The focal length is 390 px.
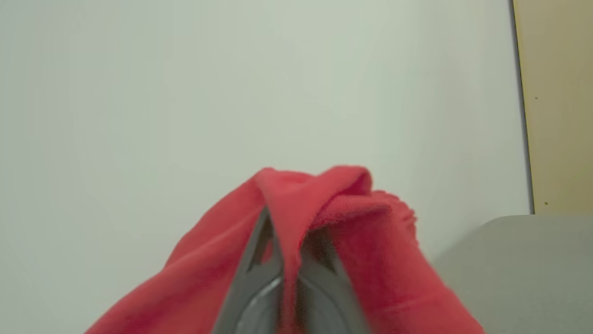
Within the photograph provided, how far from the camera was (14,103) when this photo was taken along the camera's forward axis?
40.5cm

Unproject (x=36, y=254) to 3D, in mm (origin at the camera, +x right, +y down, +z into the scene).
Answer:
(-282, 95, 423)

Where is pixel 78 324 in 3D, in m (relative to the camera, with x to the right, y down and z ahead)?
(-0.248, 0.179, 0.446)

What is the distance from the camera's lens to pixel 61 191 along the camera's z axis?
0.437m

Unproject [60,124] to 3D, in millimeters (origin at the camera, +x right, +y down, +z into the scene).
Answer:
(-263, -48, 433)

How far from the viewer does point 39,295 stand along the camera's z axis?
1.391 feet

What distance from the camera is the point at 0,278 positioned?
1.317ft

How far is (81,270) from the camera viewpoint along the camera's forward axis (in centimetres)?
45.1

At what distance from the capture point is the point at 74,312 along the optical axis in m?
0.446

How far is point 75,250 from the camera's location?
0.447m

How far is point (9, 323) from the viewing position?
405 mm

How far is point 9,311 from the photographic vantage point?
15.95 inches
